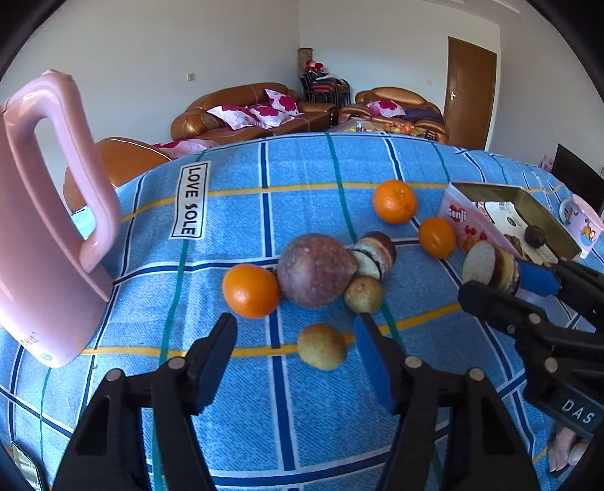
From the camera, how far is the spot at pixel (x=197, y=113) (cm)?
Around 176.5 cm.

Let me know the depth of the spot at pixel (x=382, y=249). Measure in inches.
Around 6.1 in.

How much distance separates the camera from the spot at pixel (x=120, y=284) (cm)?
Around 17.7 cm.

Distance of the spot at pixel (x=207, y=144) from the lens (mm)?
Around 1162 mm.

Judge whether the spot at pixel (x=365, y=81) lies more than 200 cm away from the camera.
Yes.

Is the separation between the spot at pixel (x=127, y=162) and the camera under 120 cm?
Yes.

